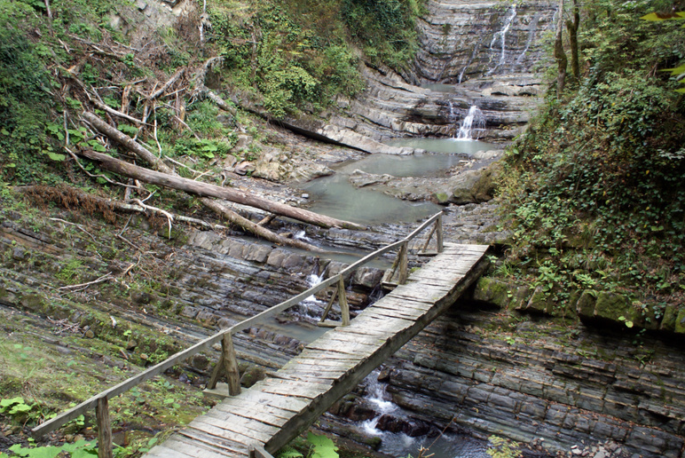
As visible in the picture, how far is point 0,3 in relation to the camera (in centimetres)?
915

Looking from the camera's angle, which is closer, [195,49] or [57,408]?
[57,408]

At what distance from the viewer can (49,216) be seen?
8941 millimetres

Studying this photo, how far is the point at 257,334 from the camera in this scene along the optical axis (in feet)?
25.6

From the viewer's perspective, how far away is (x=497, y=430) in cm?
668

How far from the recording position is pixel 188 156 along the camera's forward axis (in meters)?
13.4

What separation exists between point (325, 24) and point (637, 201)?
1784cm

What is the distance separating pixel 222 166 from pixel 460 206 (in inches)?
300

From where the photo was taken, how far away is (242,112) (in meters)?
17.4

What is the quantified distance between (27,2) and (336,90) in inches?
484

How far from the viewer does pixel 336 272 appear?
9161mm

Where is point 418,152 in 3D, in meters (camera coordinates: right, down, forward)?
(3.19, -3.24, 18.60)

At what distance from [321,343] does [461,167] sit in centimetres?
1170

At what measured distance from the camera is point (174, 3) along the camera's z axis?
655 inches

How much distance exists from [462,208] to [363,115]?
404 inches

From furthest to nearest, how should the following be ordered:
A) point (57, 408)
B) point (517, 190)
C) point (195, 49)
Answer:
point (195, 49), point (517, 190), point (57, 408)

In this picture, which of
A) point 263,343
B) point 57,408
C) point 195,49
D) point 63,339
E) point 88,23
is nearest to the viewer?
point 57,408

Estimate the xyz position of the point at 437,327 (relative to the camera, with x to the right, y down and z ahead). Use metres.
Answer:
(1.78, 1.86, 8.19)

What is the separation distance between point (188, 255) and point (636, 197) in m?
8.74

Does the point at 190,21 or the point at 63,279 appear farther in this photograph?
the point at 190,21

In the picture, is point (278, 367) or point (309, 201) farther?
point (309, 201)

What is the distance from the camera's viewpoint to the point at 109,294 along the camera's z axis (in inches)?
314

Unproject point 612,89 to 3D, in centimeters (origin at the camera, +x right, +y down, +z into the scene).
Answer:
(493, -255, 823)
